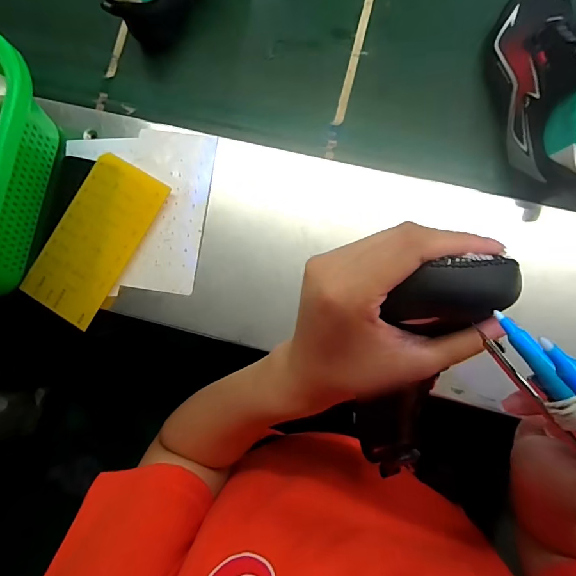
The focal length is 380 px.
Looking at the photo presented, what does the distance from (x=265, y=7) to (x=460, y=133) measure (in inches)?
11.79

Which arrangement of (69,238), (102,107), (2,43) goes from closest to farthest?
(2,43), (69,238), (102,107)

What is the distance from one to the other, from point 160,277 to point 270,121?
239 mm

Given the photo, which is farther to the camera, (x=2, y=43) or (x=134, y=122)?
(x=134, y=122)

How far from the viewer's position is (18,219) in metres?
0.414

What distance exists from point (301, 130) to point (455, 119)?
18.8cm

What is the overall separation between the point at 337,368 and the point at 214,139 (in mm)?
363

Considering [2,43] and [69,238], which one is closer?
[2,43]

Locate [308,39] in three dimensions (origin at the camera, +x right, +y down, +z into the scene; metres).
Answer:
(0.026, -0.321, 0.484)

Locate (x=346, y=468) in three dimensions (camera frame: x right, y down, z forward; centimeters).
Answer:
(5.6, 17.2, 35.9)

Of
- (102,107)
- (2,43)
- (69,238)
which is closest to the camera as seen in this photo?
(2,43)

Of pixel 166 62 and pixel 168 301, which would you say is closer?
pixel 168 301

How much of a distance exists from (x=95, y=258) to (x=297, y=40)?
0.374 meters

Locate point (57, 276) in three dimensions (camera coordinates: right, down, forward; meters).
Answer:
(-0.268, -0.013, 0.438)

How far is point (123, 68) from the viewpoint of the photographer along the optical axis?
50.5cm

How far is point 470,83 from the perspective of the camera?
1.478 feet

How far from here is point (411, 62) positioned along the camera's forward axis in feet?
1.520

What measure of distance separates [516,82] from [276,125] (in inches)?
10.96

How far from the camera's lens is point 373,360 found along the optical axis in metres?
0.188

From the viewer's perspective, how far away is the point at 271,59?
1.592 ft

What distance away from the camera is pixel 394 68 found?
46.7 centimetres

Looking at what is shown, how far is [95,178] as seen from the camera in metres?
0.446

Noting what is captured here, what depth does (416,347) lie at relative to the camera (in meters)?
0.192
